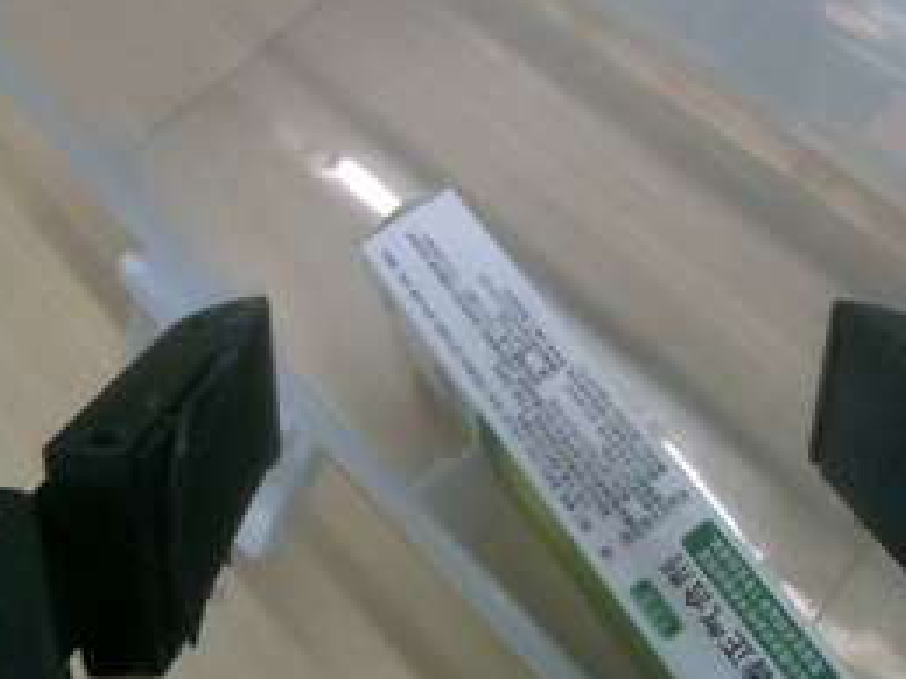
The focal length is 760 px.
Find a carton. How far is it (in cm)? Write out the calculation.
Pixel: (557, 397)
Endpoints: (556, 521), (655, 443)
Span in pixels = sqrt((655 - 556)^2 + (521 - 443)^2) = 126 px
Real span ≈ 2.6 cm
Distance from the camera = focal length * real span / span in pixels = 760 * 2.6 / 126 = 15.7 cm
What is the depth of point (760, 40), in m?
0.320
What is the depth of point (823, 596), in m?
0.228
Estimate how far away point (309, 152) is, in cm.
31.1
